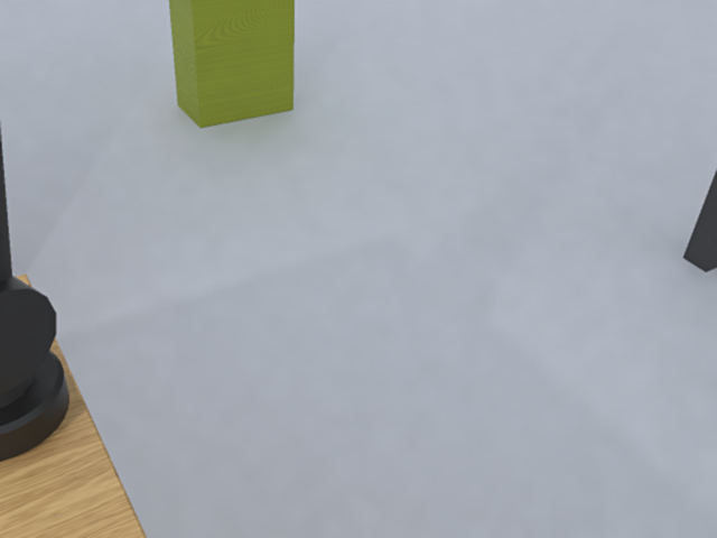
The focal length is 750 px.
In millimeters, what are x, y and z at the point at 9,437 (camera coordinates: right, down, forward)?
(-254, 122, 546)

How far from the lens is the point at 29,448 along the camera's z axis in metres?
0.563

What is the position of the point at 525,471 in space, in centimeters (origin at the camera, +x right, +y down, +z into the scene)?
(32.9, 39.7, 147.6)

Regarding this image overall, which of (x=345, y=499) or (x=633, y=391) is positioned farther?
(x=633, y=391)

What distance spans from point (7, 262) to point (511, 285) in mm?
1596

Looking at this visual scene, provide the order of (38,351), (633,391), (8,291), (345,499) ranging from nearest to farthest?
(8,291)
(38,351)
(345,499)
(633,391)

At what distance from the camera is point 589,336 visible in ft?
5.981

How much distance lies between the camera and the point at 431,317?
1845 mm

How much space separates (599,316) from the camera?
6.201ft

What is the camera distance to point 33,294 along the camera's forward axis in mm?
521

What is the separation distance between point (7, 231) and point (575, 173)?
7.361ft

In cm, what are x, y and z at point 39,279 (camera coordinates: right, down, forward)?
(-79.4, 2.7, 187.2)

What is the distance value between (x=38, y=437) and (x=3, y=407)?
3.4cm

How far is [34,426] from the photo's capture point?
0.557 m

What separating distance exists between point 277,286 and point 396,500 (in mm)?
696

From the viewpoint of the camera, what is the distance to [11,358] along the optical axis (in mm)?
527

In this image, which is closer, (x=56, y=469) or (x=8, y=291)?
(x=8, y=291)

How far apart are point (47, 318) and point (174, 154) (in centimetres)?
198.8

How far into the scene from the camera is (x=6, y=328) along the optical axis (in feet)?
1.684

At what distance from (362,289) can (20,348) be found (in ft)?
4.632

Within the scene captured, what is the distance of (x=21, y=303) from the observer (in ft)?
1.692

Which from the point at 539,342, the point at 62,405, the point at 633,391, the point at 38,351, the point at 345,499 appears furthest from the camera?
the point at 539,342
